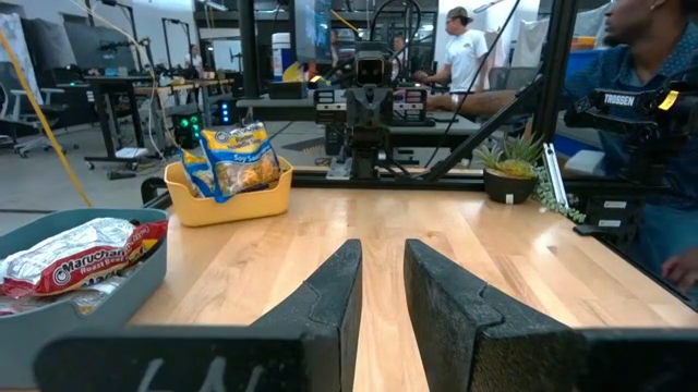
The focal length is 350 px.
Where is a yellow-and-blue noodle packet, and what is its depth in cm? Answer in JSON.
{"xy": [241, 156], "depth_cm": 54.5}
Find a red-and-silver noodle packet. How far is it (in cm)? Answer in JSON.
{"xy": [103, 245], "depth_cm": 33.3}
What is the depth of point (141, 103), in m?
4.337
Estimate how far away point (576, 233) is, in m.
0.558
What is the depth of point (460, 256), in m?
0.485
